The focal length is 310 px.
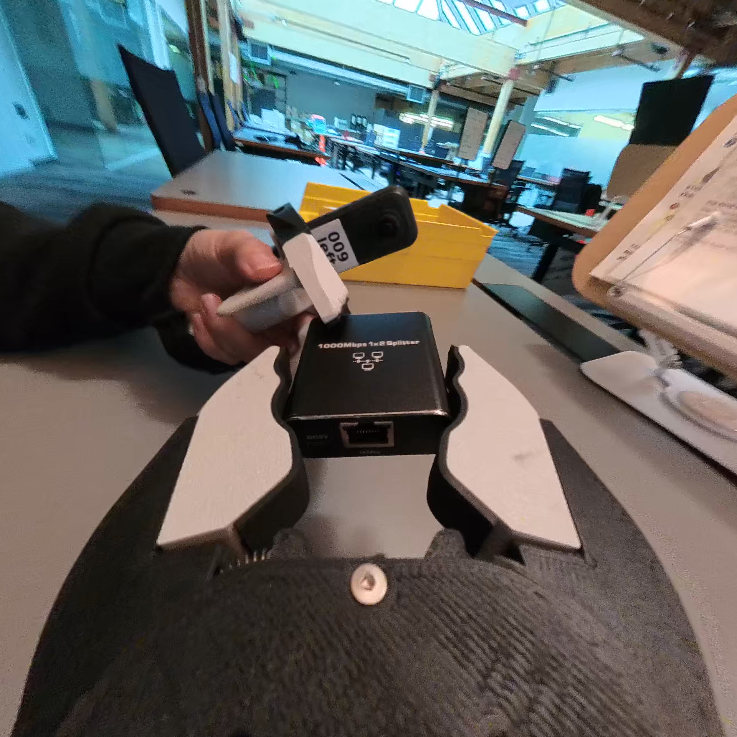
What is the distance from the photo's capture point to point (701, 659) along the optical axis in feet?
0.516

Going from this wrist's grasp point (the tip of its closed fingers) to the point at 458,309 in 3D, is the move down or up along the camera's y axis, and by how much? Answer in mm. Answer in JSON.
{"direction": "up", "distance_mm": 81}

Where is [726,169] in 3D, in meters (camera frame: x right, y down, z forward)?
(0.323, -0.180, 0.279)

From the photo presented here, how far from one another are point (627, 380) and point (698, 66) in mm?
8295

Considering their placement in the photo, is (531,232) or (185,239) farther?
(531,232)

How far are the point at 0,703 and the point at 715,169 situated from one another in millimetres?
572

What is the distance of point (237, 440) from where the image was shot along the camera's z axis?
0.081m

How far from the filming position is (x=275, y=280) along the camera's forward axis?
0.142 metres

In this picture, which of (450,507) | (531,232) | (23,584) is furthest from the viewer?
(531,232)

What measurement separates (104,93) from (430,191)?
14.826 ft

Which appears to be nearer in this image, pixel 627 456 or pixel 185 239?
pixel 185 239

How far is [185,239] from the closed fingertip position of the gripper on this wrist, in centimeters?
17.1

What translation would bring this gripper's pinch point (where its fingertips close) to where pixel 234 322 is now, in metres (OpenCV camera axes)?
(-0.084, -0.021, 0.049)

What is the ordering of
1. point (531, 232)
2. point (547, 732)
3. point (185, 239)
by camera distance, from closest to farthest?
point (547, 732)
point (185, 239)
point (531, 232)

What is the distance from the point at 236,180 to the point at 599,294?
38.92 inches

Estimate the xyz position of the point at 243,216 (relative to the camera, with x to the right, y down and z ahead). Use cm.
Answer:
(-26.9, -32.6, 66.4)

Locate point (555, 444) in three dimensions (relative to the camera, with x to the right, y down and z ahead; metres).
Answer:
(0.049, 0.020, 0.080)

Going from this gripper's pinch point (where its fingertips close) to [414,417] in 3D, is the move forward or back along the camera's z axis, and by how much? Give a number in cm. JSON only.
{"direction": "back", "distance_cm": 5.3}

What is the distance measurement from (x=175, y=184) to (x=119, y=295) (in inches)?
26.05

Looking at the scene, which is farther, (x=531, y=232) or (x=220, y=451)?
(x=531, y=232)

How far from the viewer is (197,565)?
0.056m

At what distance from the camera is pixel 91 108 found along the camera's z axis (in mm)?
3831

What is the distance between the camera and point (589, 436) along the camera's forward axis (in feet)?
0.933

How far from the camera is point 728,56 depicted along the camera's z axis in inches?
187.54

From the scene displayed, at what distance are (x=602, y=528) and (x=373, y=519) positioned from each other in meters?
0.146

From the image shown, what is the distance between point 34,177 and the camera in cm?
327.1

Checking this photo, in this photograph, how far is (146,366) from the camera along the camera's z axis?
260mm
